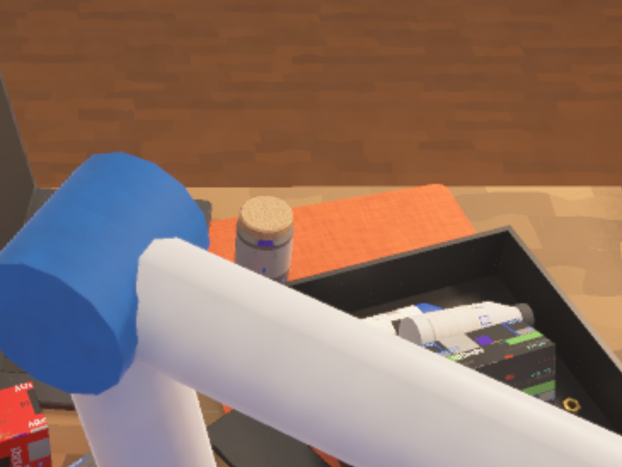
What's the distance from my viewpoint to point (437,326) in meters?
Its depth is about 1.23 m.
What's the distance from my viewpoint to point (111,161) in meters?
Its depth is about 0.58 m.
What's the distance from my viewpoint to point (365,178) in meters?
Its depth is about 2.94 m.
